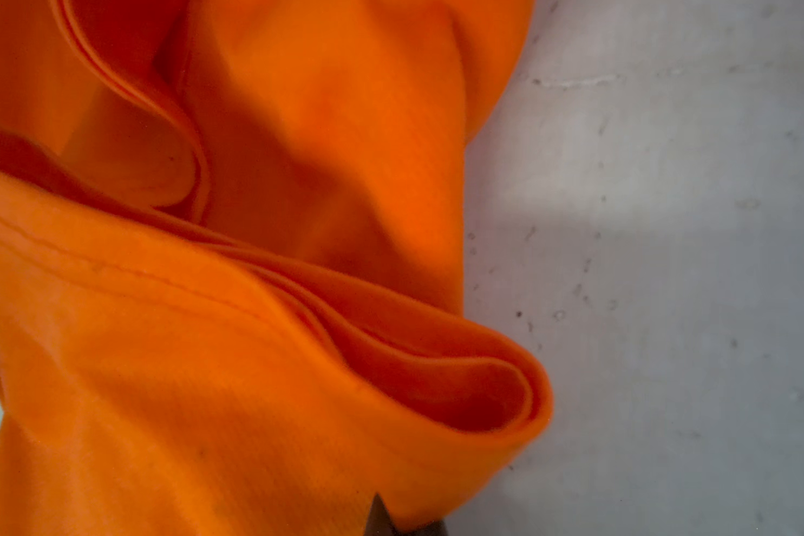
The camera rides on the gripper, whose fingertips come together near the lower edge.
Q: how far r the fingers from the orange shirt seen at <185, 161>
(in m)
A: roughly 0.11 m
